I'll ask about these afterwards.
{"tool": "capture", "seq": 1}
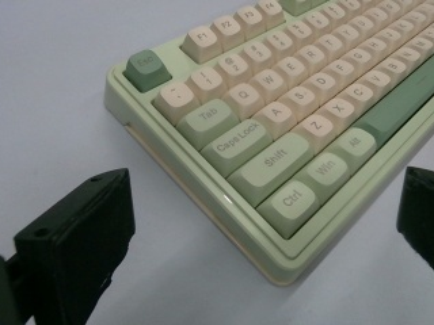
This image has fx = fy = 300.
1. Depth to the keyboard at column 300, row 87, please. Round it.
16cm.
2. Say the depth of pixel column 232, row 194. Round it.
13cm.
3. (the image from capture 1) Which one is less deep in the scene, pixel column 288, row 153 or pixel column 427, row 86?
Pixel column 288, row 153.
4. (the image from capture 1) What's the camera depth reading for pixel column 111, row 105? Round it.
18cm.
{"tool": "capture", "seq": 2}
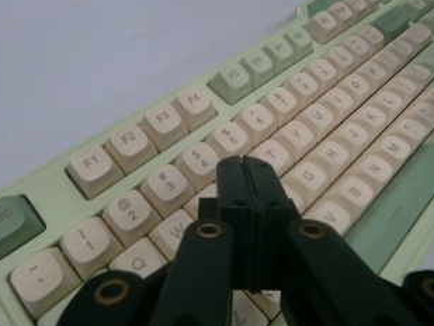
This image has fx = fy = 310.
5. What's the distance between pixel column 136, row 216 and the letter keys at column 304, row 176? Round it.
8cm.
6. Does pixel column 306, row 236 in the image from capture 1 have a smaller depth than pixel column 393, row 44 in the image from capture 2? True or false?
True.
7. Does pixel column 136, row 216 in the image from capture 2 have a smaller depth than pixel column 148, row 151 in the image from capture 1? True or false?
True.
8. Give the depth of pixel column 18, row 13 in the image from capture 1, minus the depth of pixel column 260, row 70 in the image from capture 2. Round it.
8cm.
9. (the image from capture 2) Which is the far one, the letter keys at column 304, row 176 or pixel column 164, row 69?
Pixel column 164, row 69.
